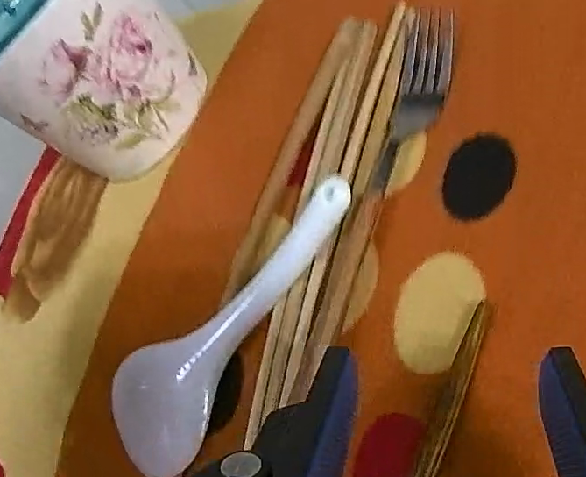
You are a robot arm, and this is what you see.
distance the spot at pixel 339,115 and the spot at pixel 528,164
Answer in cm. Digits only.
8.8
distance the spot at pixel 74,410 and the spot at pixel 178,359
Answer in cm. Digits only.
8.9
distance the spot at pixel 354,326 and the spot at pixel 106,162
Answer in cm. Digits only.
18.0
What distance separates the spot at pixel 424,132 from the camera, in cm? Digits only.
20.8
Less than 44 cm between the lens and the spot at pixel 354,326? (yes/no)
Yes
